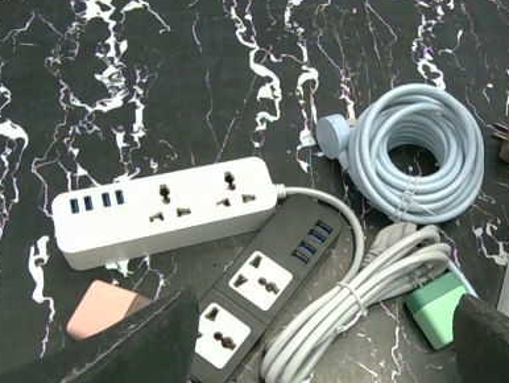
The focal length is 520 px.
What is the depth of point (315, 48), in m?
0.51
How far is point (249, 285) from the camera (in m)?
0.36
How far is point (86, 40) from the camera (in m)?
0.47
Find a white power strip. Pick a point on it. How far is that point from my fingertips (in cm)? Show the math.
Where the fingertips would meet: at (322, 305), depth ≈ 14.9 cm
White power strip: at (158, 213), depth ≈ 37.6 cm
Forward = object depth − fingertip depth = 37.6 − 14.9 = 22.7 cm
Right of the fingertips ≈ -12.2 cm
Down from the fingertips ≈ -3.8 cm
Total distance = √(forward² + right² + down²) = √(22.7² + (-12.2)² + (-3.8)²) = 26.0 cm
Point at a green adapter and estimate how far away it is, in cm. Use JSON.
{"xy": [431, 303], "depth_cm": 38.4}
